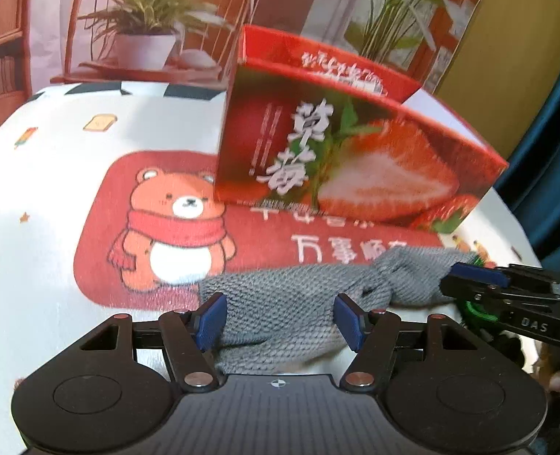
<question>What depth would a depth sensor at the camera report for the surface at (499, 122)?
Options: 115 cm | 52 cm</question>
<answer>52 cm</answer>
<question>What distance is the strawberry box seen at (357, 162) from the camera at?
Options: 22 cm | 9 cm | 14 cm</question>
<answer>22 cm</answer>
<question>Would the surface at (89, 197) be more than 10 cm from the camera in this shot?
Options: No | Yes</question>
<answer>Yes</answer>
